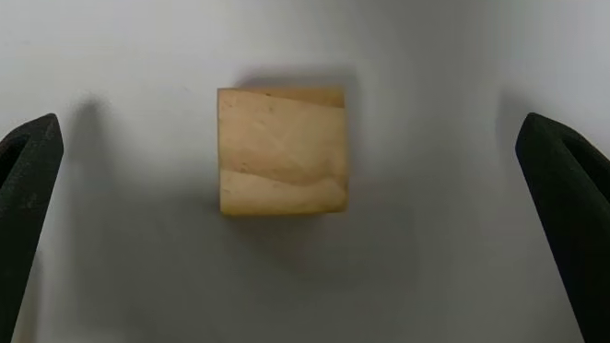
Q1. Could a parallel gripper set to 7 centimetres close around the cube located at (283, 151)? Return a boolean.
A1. true

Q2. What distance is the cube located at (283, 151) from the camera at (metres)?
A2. The camera is 0.125 metres from the cube located at (283, 151).

